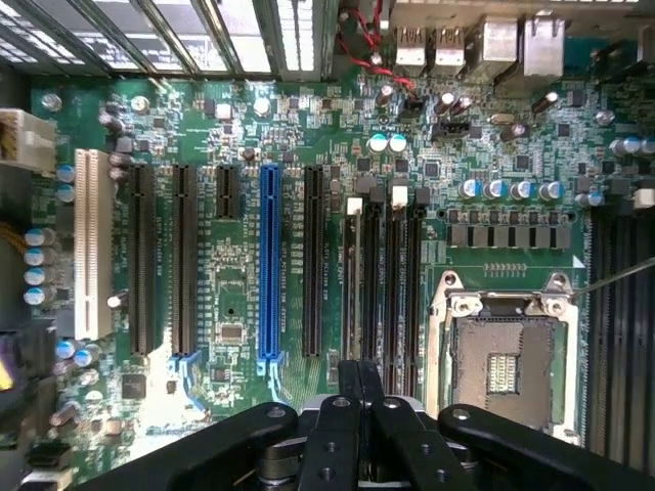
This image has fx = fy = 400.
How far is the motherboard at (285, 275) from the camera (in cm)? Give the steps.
Actual size ≈ 26.9 cm
Endpoints: (31, 281), (588, 270)
Size in pixels = √((588 - 31)² + (281 - 270)²) = 557 px
Depth = focal length · actual size / size in pixels = 400 · 26.9 / 557 = 19.3 cm
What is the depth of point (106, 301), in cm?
18.7
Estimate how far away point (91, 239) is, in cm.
18.0
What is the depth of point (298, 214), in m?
0.196
